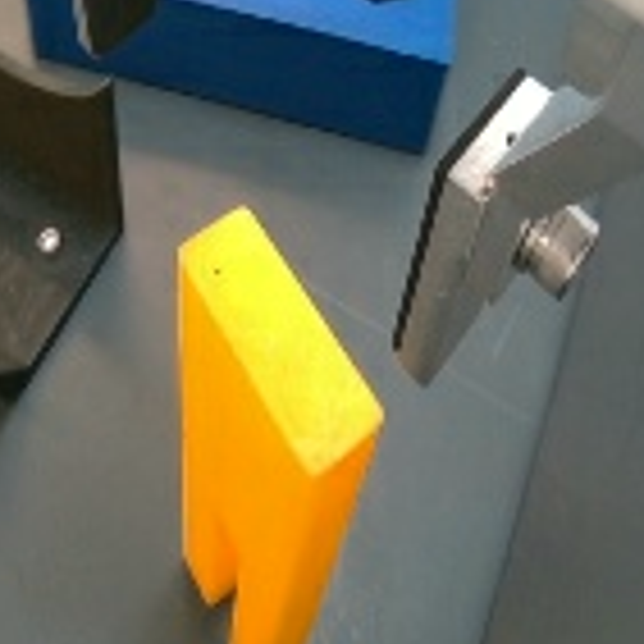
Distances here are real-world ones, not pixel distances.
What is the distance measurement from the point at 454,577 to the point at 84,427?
0.162 m

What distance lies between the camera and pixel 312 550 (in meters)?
0.179

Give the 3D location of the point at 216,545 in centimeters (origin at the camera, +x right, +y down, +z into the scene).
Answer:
(-3.7, 5.8, 24.7)

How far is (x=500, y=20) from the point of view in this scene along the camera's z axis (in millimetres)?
460

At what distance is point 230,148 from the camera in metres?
0.383

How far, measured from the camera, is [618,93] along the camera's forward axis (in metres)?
0.094

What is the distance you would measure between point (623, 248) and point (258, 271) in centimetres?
25.5

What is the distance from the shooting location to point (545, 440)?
321 millimetres

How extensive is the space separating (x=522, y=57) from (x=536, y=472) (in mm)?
217

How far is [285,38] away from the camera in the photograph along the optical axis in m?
0.363

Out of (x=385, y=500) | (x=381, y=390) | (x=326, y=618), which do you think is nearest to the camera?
(x=326, y=618)

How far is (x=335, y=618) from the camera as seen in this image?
11.23 inches

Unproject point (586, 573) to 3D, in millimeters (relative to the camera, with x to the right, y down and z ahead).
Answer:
(94, 68, 274)

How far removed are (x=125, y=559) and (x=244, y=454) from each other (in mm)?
132

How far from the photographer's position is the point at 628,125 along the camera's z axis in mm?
95

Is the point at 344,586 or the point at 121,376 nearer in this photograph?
the point at 344,586

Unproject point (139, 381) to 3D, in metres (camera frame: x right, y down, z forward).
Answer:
(-0.082, 0.020, 0.315)

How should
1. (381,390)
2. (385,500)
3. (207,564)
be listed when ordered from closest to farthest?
(207,564), (385,500), (381,390)

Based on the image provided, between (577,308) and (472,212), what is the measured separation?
259mm

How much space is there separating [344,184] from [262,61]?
0.215 ft

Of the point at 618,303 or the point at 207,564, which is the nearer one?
the point at 207,564

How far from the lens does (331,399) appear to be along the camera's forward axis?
0.500 ft

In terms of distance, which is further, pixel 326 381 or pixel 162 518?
pixel 162 518
